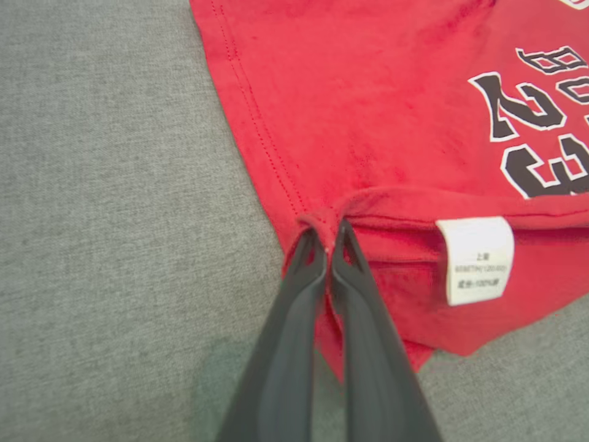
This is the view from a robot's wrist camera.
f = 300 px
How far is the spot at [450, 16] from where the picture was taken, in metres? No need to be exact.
0.21 m

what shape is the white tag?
It's roughly rectangular with rounded corners.

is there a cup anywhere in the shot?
no, no cup visible

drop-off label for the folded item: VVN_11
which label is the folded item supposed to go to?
VVN_11

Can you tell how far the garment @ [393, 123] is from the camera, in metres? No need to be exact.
0.17 m

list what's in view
red garment with a white tag, gripper fingers, grey fabric surface

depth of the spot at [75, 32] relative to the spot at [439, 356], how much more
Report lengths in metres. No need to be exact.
0.04 m

